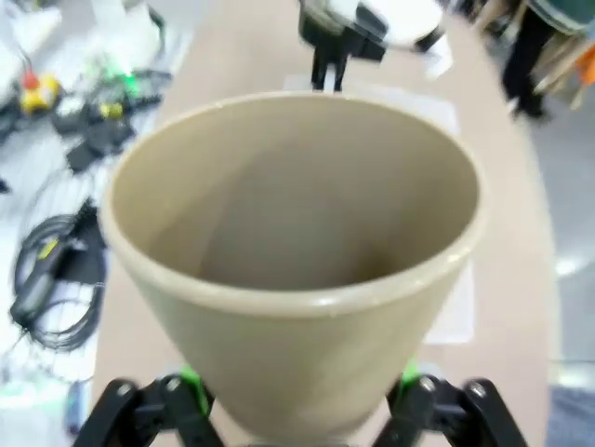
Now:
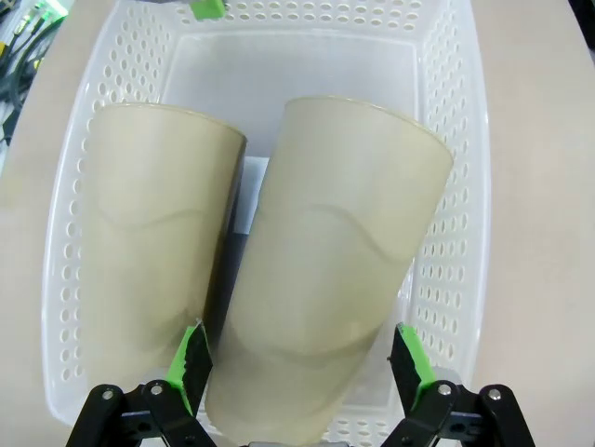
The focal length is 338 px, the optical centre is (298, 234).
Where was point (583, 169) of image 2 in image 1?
[512, 205]
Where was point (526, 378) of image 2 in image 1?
[495, 315]
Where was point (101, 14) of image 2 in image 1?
[213, 86]
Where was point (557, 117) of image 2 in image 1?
[496, 178]
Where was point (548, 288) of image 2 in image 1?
[498, 266]
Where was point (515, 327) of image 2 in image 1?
[483, 286]
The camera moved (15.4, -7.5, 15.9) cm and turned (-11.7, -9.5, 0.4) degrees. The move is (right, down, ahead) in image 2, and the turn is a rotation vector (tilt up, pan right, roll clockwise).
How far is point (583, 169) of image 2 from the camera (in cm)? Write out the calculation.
Same point in image 1: (512, 205)
Lens distortion: too large to triangulate
Depth ≈ 20.3 cm
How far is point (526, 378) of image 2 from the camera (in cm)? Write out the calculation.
Same point in image 1: (495, 315)
Lens distortion: too large to triangulate
Depth ≈ 18.7 cm
